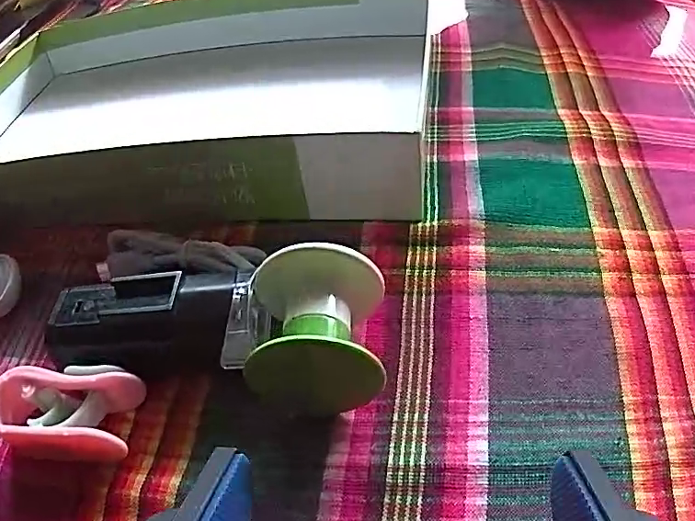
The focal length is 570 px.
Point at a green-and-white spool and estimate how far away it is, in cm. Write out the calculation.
Location: (316, 290)
Opposite edges: (314, 243), (314, 414)
Apparent span = 414 - 243 = 171 px
True span ~ 4.2 cm
Depth = focal length * true span / apparent span = 570 * 4.2 / 171 = 14.0 cm
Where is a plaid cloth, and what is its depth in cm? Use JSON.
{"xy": [674, 257], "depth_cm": 17.0}
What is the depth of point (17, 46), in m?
0.35
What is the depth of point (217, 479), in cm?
9.9
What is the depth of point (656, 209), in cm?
18.5
